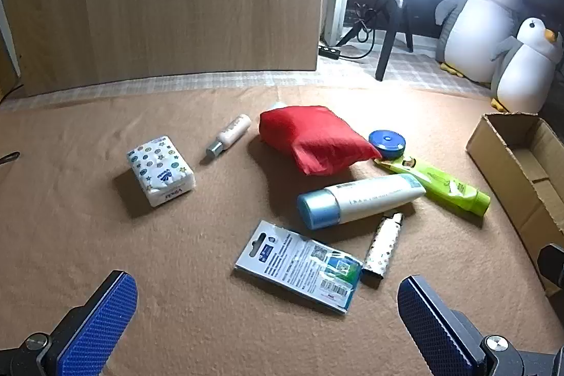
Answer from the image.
Operator: A vertical line sweeps across the photo from left to right. Which does it reach last, the blue cap at (318, 210) or the green tube?
Robot: The green tube.
Operator: Compared with the left side of the image, does the right side show more or less of the blue round lid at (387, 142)?
Robot: More.
Operator: Is it accurate to tell a viewer of this photo that the green tube sits on the right side of the blue cap at (318, 210)?
Robot: Yes.
